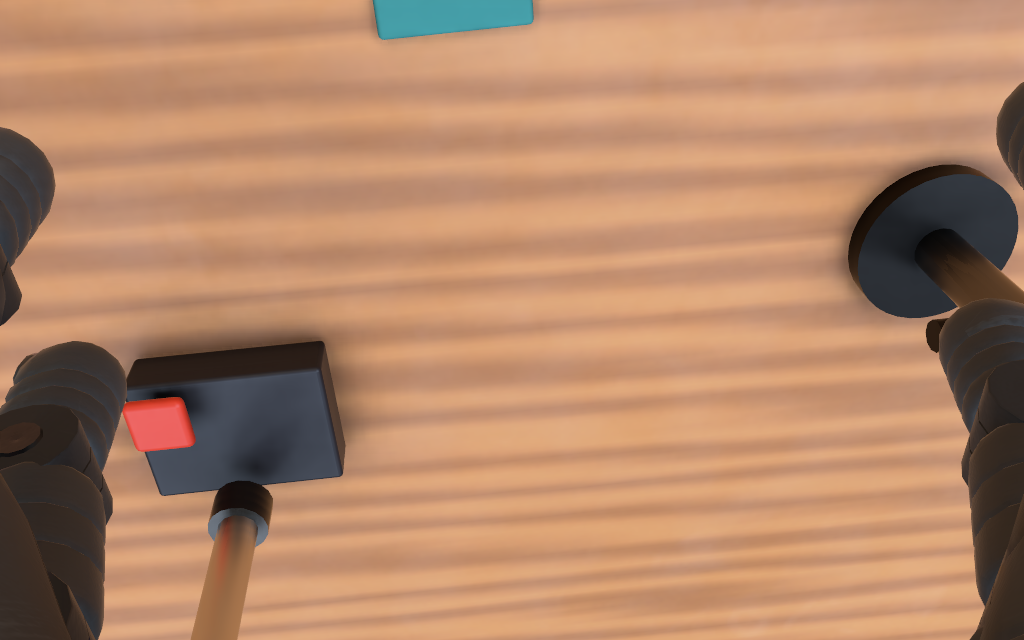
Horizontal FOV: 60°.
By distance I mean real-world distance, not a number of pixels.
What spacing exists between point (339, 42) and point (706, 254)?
0.560 ft

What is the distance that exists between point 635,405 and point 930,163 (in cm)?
16.2

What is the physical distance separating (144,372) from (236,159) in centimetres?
10.0

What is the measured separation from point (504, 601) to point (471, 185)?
0.798ft

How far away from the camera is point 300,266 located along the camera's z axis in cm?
36.1

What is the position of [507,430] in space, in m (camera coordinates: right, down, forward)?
(-0.002, 0.052, 0.418)

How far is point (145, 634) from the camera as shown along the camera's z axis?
46.8cm

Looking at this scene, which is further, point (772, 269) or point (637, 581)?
point (637, 581)

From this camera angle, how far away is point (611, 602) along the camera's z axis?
49.0 cm

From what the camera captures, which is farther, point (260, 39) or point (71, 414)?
point (260, 39)

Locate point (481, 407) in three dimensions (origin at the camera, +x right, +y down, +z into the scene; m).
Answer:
(-0.014, 0.040, 0.409)

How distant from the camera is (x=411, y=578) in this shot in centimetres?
46.5

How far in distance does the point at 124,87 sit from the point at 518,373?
0.639ft

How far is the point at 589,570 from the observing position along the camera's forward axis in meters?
0.47

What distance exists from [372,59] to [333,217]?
6.5cm

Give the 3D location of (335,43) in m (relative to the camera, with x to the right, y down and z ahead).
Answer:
(-0.062, -0.097, 0.315)

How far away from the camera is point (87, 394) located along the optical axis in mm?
135

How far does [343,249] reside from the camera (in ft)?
1.18

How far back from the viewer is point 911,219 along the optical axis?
1.200 ft

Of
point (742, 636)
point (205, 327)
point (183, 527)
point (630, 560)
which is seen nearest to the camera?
point (205, 327)

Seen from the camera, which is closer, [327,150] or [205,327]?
[327,150]

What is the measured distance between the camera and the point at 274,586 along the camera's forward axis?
458mm

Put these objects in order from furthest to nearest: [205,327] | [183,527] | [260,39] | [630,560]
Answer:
1. [630,560]
2. [183,527]
3. [205,327]
4. [260,39]
